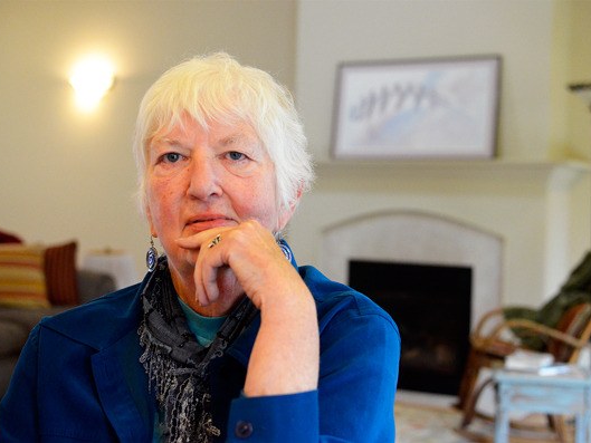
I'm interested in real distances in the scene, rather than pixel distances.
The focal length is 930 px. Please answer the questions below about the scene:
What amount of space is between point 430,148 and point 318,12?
1160 millimetres

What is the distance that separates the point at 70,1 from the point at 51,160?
1178 mm

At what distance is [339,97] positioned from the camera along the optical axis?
561 centimetres

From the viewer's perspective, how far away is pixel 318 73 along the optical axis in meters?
5.72

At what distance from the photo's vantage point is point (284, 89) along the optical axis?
118 centimetres

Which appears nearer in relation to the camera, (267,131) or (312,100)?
(267,131)

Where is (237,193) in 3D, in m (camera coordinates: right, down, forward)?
(-0.07, -0.03, 1.10)

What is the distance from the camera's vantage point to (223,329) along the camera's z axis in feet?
3.54

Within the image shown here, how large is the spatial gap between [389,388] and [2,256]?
447 cm

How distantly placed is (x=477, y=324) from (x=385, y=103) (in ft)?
4.57

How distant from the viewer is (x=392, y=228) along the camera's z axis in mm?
5601

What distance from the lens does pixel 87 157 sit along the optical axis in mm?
6777

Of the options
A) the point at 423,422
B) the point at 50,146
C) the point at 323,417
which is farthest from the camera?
the point at 50,146

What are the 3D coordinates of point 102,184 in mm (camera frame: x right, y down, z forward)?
(-1397, -267, 6729)

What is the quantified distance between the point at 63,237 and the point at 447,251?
2.99 m

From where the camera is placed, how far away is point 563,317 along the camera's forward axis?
445 centimetres

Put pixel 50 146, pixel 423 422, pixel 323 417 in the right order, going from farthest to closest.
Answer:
pixel 50 146
pixel 423 422
pixel 323 417

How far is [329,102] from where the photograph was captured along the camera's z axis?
5.68m

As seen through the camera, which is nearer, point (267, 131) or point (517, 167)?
point (267, 131)

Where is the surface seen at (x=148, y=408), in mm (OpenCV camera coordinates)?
(-170, 217, 1074)

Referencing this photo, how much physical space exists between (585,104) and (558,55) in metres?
0.40

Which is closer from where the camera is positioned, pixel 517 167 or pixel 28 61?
pixel 517 167

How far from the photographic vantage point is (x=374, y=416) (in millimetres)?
979
